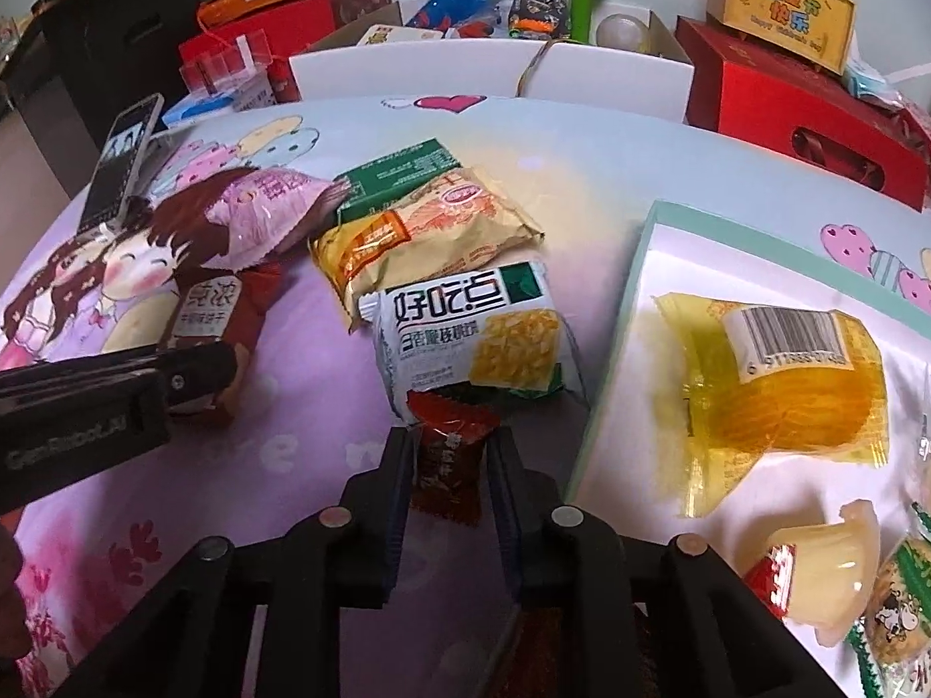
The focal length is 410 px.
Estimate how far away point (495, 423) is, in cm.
11.8
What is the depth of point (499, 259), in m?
0.183
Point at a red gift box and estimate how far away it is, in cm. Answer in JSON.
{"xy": [752, 93], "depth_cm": 26.2}
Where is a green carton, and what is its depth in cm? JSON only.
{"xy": [388, 178], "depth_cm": 20.1}
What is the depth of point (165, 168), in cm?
32.1
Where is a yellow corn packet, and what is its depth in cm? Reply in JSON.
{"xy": [455, 223], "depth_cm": 16.1}
